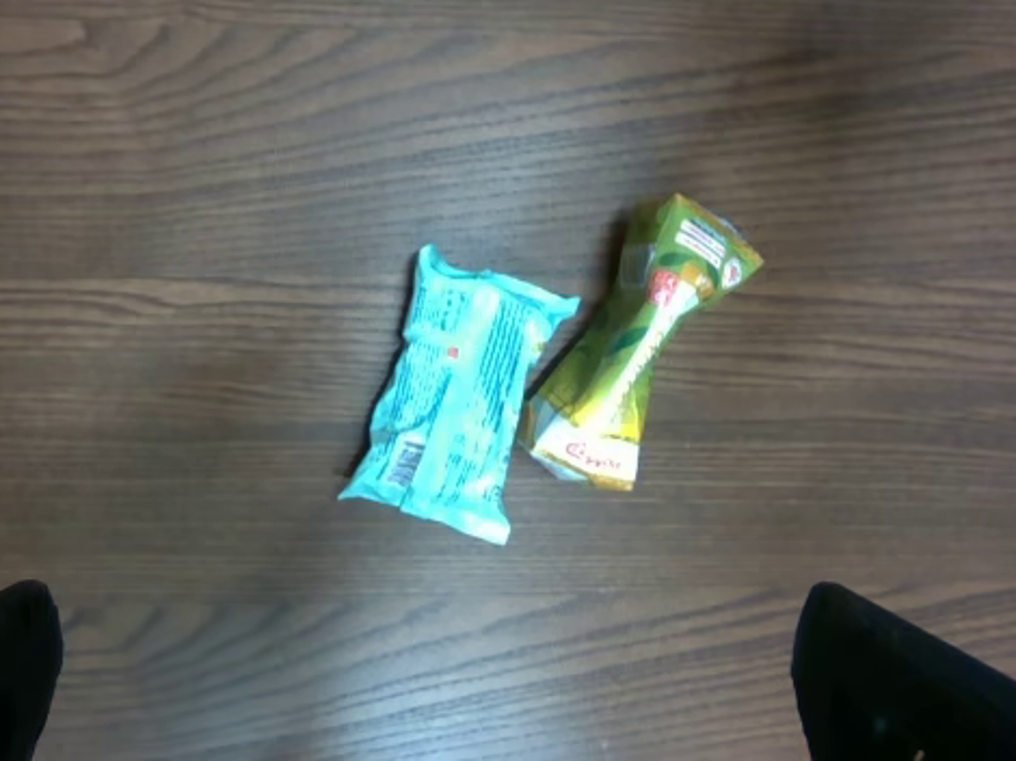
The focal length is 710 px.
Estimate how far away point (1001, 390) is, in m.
0.38
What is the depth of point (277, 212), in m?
0.34
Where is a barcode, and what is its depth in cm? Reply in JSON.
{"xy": [405, 468], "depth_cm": 33.0}
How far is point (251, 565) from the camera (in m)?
0.35
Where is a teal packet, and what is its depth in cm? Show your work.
Location: (483, 321)
Edges: (423, 518), (502, 276)
Size in pixels = sqrt((502 - 423)^2 + (518 - 276)^2) = 255 px
Physical size ≈ 12.1 cm
Distance from the camera = focal length * physical size / size in pixels = 710 * 12.1 / 255 = 33.7 cm
